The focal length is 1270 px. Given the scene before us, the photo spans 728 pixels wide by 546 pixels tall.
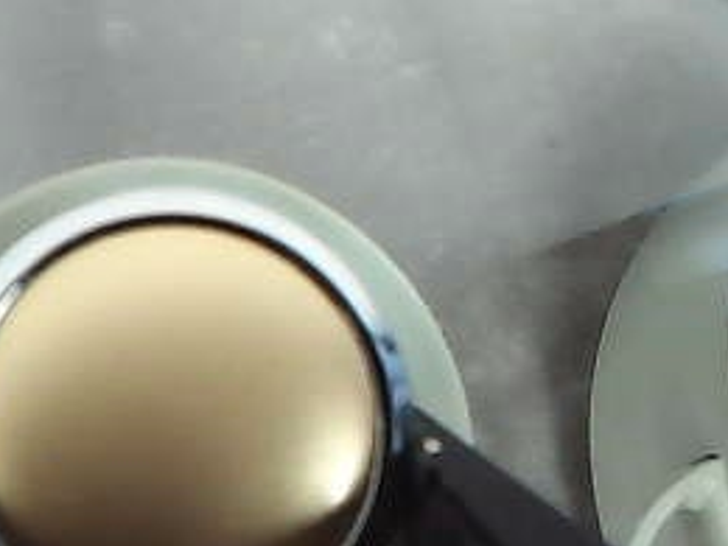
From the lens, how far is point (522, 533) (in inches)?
4.11

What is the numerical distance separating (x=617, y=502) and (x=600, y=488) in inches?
0.90

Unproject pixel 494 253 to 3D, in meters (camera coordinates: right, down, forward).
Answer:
(0.046, -0.007, 0.473)

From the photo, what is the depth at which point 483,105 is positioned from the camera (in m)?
0.493

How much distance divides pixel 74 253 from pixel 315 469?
28 mm

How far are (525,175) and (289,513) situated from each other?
1.274 feet

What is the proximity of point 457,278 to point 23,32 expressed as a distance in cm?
19.2

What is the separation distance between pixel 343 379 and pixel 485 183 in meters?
0.378

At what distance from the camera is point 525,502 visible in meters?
0.110

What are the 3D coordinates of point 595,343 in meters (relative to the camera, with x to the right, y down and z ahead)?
(0.079, 0.024, 0.463)

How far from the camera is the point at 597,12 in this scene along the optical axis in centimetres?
50.7

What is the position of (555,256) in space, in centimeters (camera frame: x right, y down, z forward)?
(6.8, -0.6, 47.5)

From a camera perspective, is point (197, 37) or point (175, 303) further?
point (197, 37)

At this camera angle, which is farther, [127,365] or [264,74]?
[264,74]

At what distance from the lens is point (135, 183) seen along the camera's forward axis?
0.396 ft

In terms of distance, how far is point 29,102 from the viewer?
0.479m

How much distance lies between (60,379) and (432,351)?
0.043 meters

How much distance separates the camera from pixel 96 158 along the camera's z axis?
0.477 m

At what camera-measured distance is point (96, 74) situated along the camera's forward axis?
0.484m

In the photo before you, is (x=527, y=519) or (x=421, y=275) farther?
(x=421, y=275)

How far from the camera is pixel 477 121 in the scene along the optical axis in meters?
0.491
